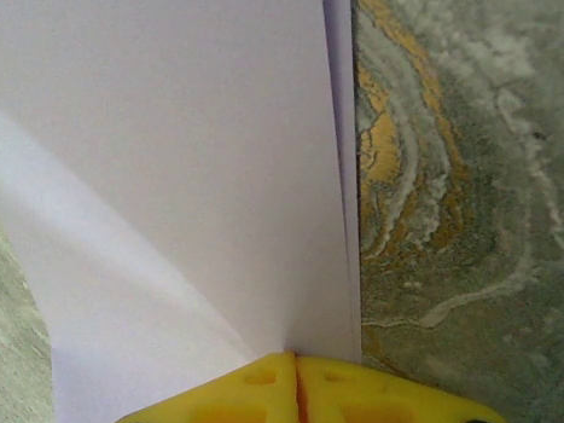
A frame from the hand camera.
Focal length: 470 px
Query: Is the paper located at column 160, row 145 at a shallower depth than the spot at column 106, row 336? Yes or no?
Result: Yes
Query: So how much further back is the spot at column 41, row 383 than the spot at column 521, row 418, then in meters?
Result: 0.101
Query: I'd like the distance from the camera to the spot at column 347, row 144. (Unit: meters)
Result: 0.065
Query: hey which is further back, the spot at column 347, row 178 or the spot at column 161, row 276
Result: spot at column 161, row 276
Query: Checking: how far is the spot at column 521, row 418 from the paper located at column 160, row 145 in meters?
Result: 0.073
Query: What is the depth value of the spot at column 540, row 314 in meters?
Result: 0.061
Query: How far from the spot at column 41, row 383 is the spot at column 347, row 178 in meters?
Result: 0.155
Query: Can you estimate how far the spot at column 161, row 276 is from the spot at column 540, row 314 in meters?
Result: 0.071
